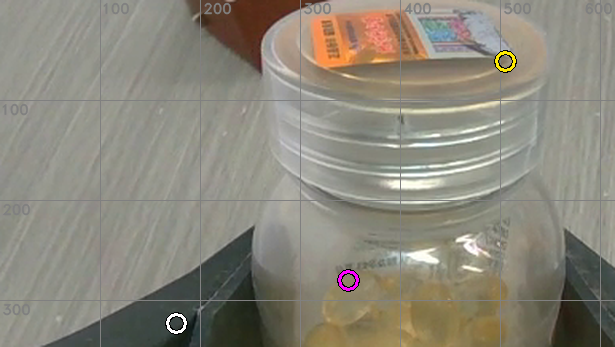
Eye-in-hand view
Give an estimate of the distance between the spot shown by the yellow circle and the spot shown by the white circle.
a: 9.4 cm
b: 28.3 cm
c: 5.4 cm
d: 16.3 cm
c
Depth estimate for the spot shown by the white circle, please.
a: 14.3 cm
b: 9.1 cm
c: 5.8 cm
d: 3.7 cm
b
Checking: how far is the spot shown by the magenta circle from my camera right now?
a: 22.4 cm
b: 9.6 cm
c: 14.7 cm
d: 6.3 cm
b
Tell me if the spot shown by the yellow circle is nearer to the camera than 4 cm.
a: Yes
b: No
b
